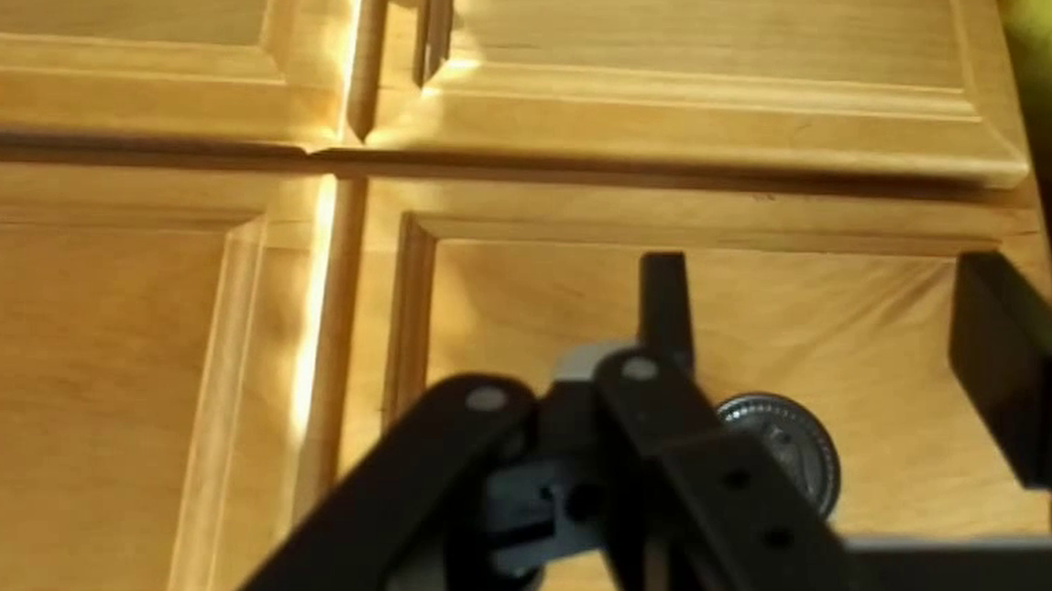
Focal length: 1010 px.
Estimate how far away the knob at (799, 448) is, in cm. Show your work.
Real span: about 2.6 cm
Edge pixels: (745, 394), (840, 489)
Span in the image = sqrt((840 - 745)^2 + (489 - 394)^2) = 134 px
Distance from the camera = focal length * real span / span in the image = 1010 * 2.6 / 134 = 19.6 cm
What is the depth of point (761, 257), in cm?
24.0
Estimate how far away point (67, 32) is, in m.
0.241
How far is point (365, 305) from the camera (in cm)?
22.6
